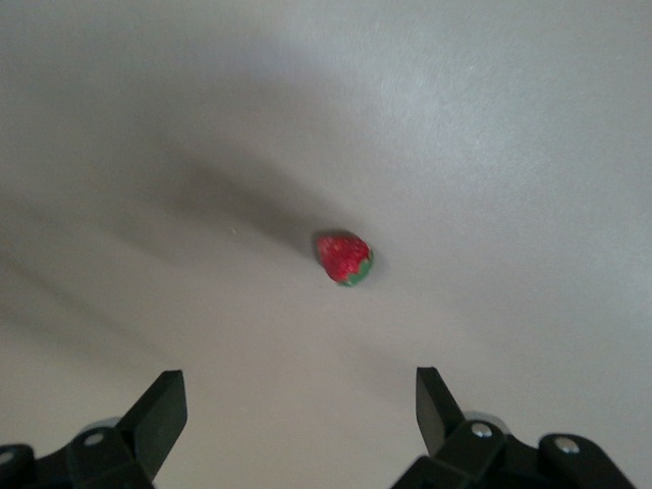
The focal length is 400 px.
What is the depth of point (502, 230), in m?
0.26
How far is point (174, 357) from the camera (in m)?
0.29
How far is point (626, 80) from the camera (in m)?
0.22
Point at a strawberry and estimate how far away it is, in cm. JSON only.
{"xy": [344, 255], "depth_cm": 24.9}
